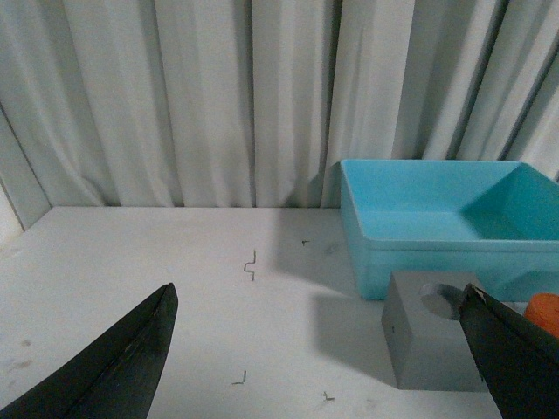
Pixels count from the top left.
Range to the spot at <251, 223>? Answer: 61.5 cm.
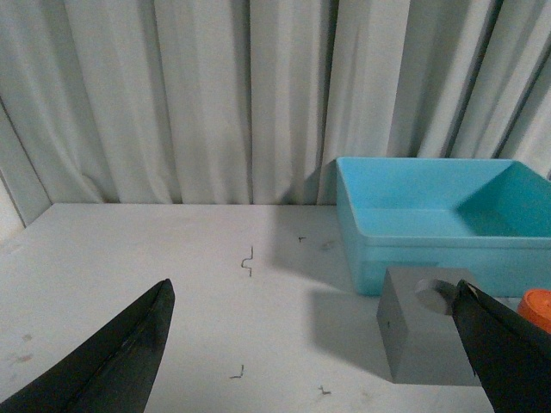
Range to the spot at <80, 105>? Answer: 55.6 cm.
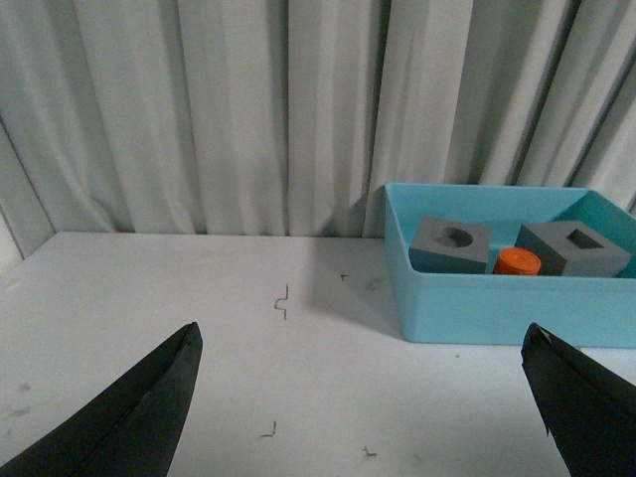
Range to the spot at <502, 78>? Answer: 52.5 cm.
